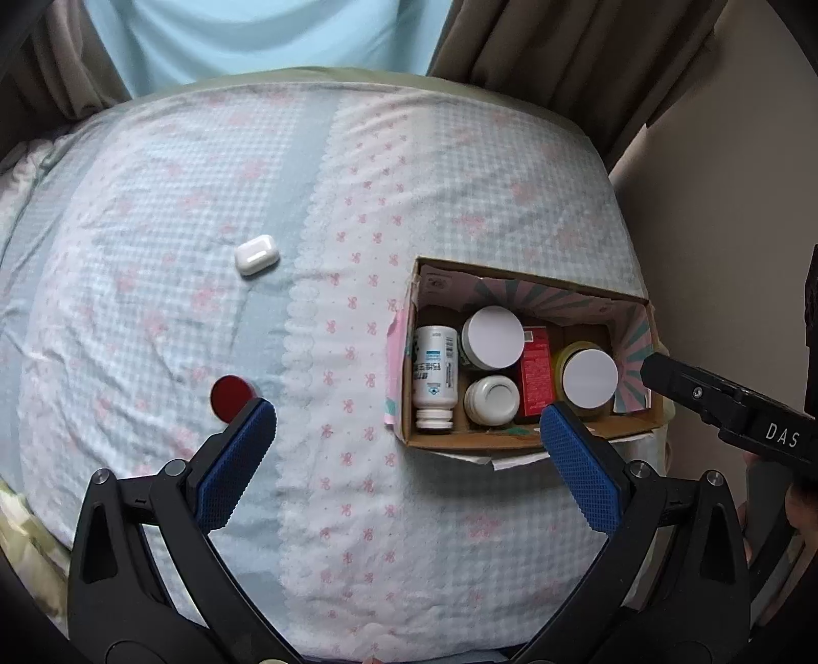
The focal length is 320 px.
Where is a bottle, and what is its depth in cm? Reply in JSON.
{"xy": [435, 342], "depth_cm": 32.4}
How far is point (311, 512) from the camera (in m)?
0.287
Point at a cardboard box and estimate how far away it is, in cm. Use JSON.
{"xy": [447, 291], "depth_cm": 34.4}
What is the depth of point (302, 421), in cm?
32.6
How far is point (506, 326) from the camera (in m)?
0.334
